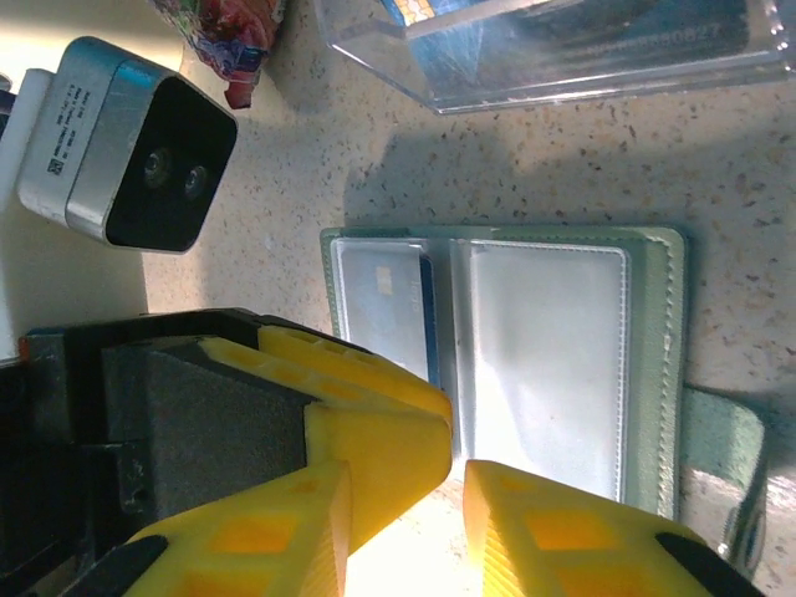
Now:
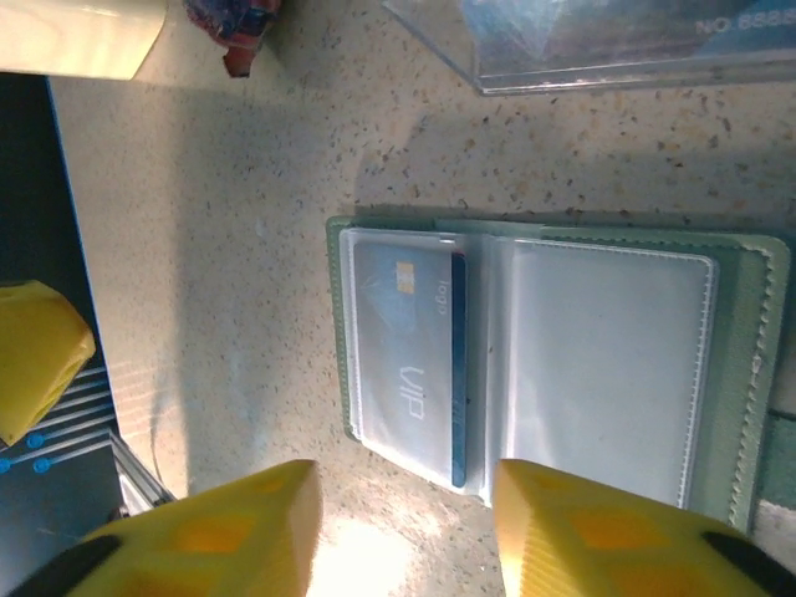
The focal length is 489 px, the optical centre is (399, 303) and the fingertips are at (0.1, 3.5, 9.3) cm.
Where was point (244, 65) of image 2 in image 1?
[244, 97]
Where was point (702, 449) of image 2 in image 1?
[632, 422]
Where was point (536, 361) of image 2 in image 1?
[495, 350]
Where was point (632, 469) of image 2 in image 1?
[578, 444]
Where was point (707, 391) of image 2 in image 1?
[631, 369]
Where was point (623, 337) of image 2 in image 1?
[562, 324]
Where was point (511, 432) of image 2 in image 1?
[480, 416]
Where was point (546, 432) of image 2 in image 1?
[508, 415]
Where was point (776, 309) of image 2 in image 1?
[678, 292]
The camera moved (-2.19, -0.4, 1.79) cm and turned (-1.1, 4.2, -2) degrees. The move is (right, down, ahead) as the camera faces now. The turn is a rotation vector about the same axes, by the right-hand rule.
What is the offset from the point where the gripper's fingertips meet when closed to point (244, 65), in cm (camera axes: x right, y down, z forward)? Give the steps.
Match in image 1: (244, 97)
Lens distortion: small
Without the rotation = (244, 97) rotated by (1.1, -4.2, 2) degrees = (210, 74)
Parallax in x = 210 - 244 = -34 px
Pixels from centre = 210 - 399 = -189 px
Depth = (focal length × move right - pixels from centre × move ahead) / parallax = (489 × (-2.19) - (-189) × 1.79) / (-34) = (-1070.91 - (-338.31)) / (-34) = -732.6 / (-34) = 21.5 cm
Right of the camera ≈ -6.9 cm
Down from the camera ≈ -10.6 cm
Offset = (right, down, depth) - fingertips = (-6.9, -10.6, 21.5) - (0.1, 3.5, 9.3) = (-7.0, -14.1, 12.2) cm
Between the fingers? no
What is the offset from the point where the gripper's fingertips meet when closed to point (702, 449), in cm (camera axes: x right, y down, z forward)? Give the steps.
Match in image 1: (632, 422)
Lens distortion: small
Without the rotation = (632, 422) rotated by (1.1, -4.2, 2) degrees = (585, 416)
Parallax in x = 585 - 702 = -117 px
Pixels from centre = 585 - 399 = 186 px
Depth = (focal length × move right - pixels from centre × move ahead) / parallax = (489 × (-2.19) - 186 × 1.79) / (-117) = (-1070.91 - 332.94) / (-117) = -1403.85 / (-117) = 12.0 cm
Right of the camera = (x - centre x) × depth / focal length = (702 - 399) × 12.0 / 489 = 7.4 cm
Down from the camera = (y - centre y) × depth / focal length = (449 - 303) × 12.0 / 489 = 3.6 cm
Offset = (right, down, depth) - fingertips = (7.4, 3.6, 12.0) - (0.1, 3.5, 9.3) = (7.3, 0.1, 2.7) cm
Between the fingers? no
